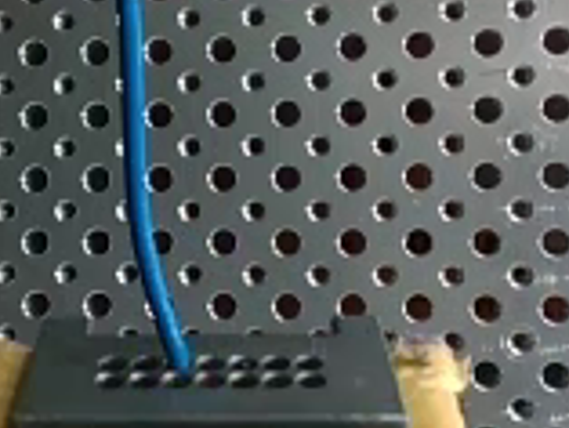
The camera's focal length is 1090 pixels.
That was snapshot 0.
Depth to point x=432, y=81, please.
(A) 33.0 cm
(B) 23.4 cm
A

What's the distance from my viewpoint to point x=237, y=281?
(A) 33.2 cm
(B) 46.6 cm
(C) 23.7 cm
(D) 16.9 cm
A

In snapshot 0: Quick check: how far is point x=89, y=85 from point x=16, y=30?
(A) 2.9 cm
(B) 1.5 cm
A

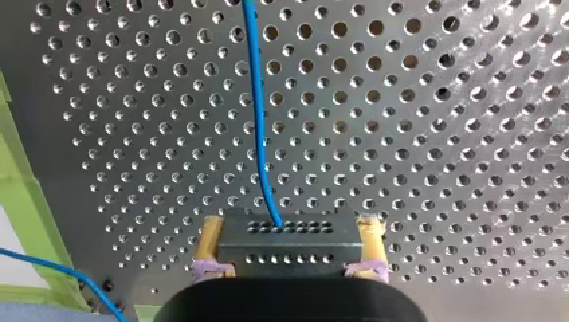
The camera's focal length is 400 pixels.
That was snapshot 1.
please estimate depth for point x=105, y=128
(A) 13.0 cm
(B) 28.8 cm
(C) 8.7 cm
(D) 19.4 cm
B

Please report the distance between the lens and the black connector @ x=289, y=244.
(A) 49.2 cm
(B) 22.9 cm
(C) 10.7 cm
C

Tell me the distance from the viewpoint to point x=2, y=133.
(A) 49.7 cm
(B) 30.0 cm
B

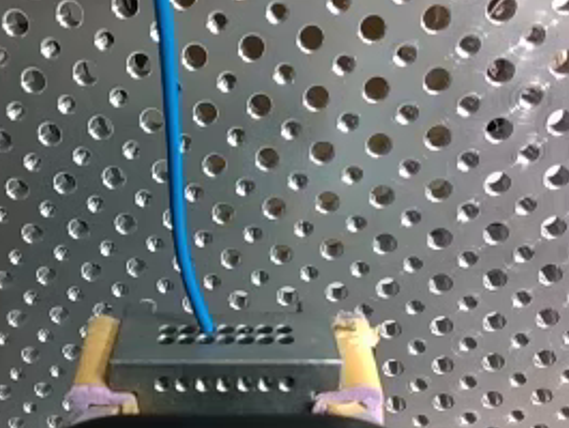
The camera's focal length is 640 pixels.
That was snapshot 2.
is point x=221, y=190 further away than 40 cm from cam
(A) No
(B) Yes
A

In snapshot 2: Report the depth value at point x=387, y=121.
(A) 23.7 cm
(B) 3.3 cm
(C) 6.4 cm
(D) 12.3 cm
A

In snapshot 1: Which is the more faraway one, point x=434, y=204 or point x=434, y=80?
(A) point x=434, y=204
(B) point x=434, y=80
A

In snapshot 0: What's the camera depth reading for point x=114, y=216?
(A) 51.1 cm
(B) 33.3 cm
B

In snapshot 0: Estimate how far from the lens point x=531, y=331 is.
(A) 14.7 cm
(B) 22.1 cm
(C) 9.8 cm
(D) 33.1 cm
D

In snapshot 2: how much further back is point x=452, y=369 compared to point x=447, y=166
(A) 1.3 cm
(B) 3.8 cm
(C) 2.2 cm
B

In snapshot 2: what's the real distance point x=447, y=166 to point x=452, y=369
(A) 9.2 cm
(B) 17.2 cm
A

